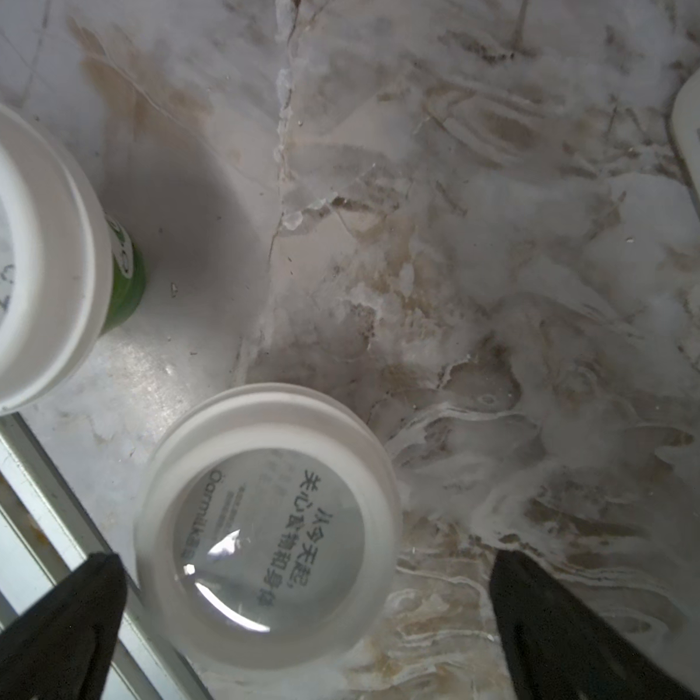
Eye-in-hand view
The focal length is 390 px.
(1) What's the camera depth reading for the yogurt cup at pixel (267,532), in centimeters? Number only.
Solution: 10.8
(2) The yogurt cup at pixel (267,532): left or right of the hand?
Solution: left
